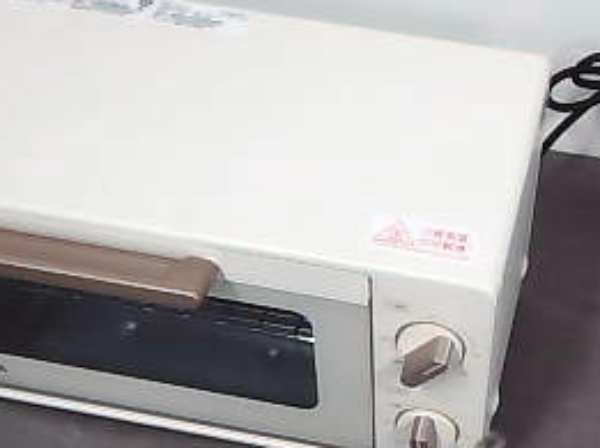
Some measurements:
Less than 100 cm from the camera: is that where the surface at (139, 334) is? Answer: yes
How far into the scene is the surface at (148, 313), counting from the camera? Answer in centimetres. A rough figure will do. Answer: roughly 59 cm
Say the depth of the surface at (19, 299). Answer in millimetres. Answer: roughly 625 mm
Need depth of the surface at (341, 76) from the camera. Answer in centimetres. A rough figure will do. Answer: roughly 63 cm
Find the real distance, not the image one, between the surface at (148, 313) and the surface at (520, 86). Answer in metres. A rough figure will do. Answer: roughly 0.25 m
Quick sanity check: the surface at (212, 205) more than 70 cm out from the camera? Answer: no
